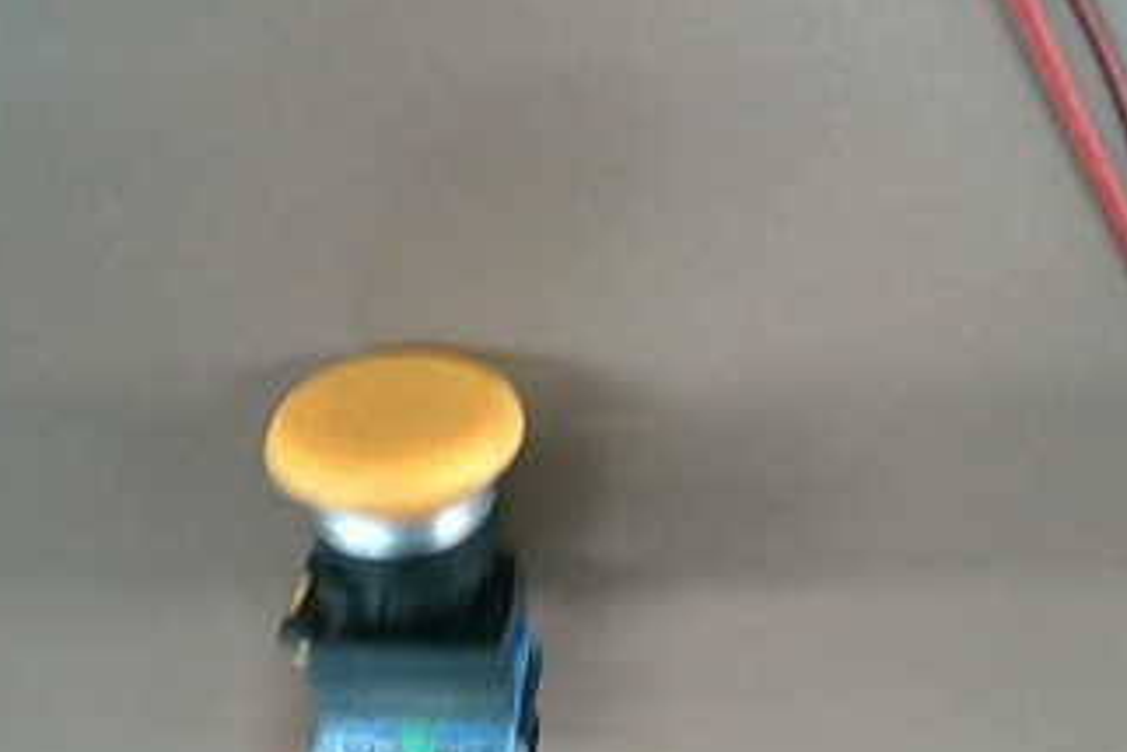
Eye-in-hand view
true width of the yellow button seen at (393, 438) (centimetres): 3.9
